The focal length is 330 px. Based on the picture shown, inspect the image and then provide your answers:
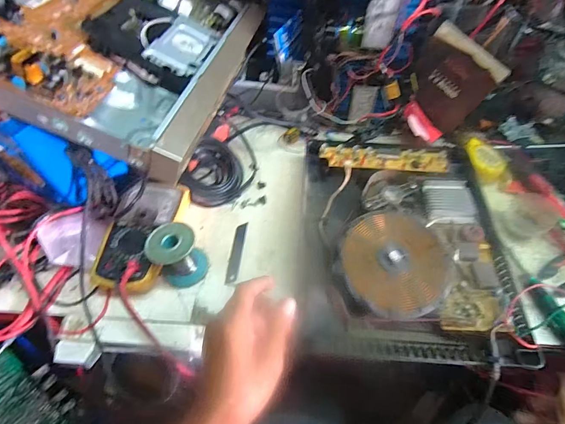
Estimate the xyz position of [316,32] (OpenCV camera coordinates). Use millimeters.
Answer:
(54, -282, 521)

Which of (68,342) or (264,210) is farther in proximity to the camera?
(264,210)

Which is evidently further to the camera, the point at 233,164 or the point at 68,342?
the point at 233,164

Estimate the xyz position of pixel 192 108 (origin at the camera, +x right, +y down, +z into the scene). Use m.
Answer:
(-0.106, -0.122, 0.399)

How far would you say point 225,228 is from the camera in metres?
0.507

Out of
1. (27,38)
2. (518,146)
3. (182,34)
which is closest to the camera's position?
(27,38)

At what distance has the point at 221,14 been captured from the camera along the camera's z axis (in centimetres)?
56.8

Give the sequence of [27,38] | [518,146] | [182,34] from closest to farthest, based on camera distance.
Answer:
[27,38], [182,34], [518,146]

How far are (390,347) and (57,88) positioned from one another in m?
0.470

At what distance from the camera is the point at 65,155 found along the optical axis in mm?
453

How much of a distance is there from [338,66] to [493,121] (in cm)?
31.1

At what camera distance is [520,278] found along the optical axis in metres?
0.435

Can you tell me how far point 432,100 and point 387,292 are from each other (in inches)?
15.23

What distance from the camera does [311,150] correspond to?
1.779ft

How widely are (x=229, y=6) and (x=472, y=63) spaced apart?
16.69 inches

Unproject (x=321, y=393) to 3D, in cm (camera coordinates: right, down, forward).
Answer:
(7.0, 32.5, 59.2)

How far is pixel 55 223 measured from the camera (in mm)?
475

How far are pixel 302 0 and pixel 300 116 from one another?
0.636ft

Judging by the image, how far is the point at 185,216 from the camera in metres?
0.515

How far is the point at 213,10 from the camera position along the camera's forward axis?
569 millimetres

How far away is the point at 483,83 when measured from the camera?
0.536 metres

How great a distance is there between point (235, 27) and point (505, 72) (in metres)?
0.432
